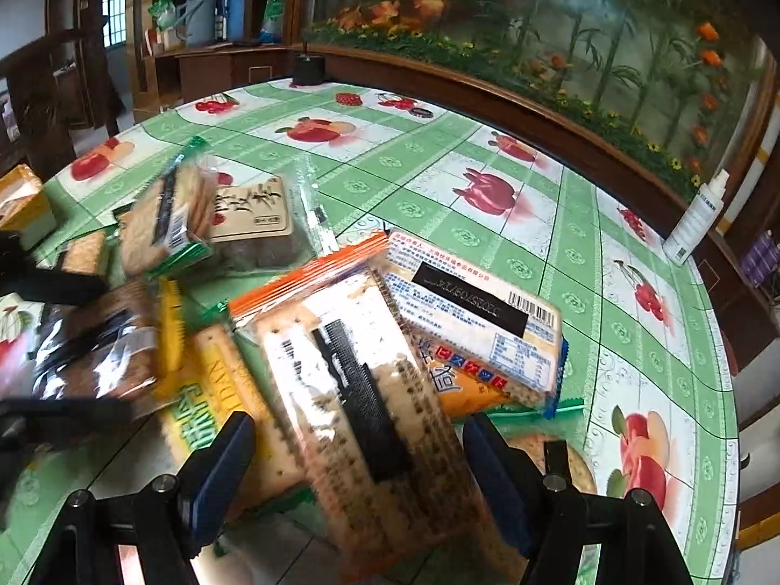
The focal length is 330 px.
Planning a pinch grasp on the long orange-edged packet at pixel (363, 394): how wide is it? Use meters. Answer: Best guess: 0.051 meters.
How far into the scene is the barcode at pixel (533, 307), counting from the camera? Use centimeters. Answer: The depth is 14.9 centimeters.
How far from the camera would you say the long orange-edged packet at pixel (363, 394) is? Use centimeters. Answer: I'd say 11.0 centimeters.
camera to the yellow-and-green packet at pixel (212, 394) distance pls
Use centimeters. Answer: That's 12.4 centimeters.
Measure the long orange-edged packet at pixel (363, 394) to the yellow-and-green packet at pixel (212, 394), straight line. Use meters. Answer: Around 0.063 meters, point to point.
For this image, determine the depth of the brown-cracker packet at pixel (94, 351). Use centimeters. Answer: That's 10.6 centimeters.
